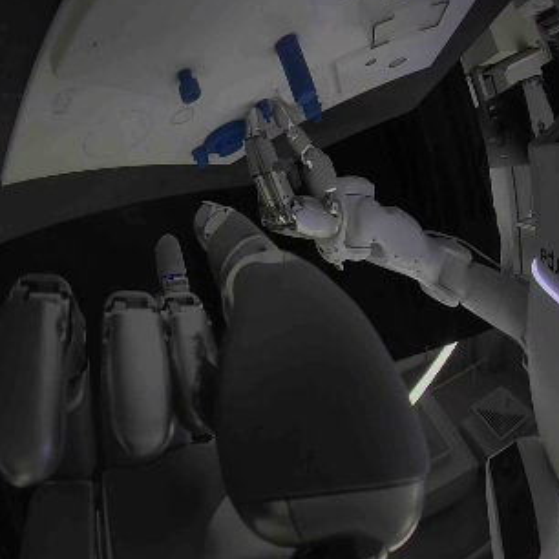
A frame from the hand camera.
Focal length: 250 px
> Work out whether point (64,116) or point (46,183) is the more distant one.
Point (46,183).
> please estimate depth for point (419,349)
59.7 inches.
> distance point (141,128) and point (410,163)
54.9 inches.
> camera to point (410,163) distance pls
48.1 inches.
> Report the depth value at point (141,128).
6.9 inches.
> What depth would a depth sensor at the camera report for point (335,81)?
10.4 inches.
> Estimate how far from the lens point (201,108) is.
8.0 inches.
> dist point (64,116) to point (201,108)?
4.9 inches.
